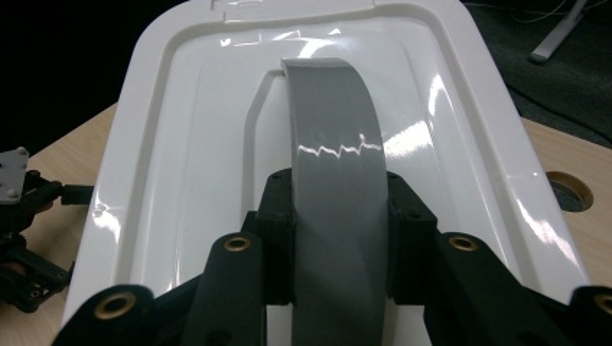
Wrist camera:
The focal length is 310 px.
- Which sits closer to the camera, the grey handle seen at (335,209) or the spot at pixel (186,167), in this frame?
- the grey handle seen at (335,209)
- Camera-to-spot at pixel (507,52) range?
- about 57.1 inches
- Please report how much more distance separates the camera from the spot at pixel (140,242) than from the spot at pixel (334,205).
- about 1.5 inches
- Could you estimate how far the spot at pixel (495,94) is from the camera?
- about 5.3 inches
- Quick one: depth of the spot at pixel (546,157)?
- about 13.4 inches
